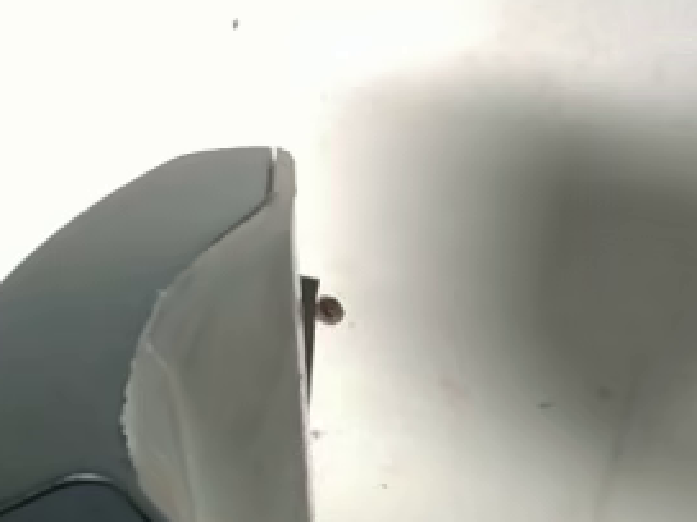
Prompt: What depth would a depth sensor at the camera report for the surface at [580, 139]?
Response: About 10.1 inches.

Prompt: Quick check: how far is the surface at [326, 303] from the surface at [603, 310]?
Response: About 3.0 inches.

Prompt: What distance is the surface at [603, 310] from the camera at?
Response: About 10.9 inches.

Prompt: depth of the surface at [180, 85]
Response: About 10.7 inches.

Prompt: Is the camera more than 5 inches away from the surface at [32, 323]?
Response: No.

Prompt: What distance is the surface at [403, 24] from the camera at?
Response: About 9.9 inches.

Prompt: the depth at the surface at [326, 303]?
Response: About 11.6 inches.

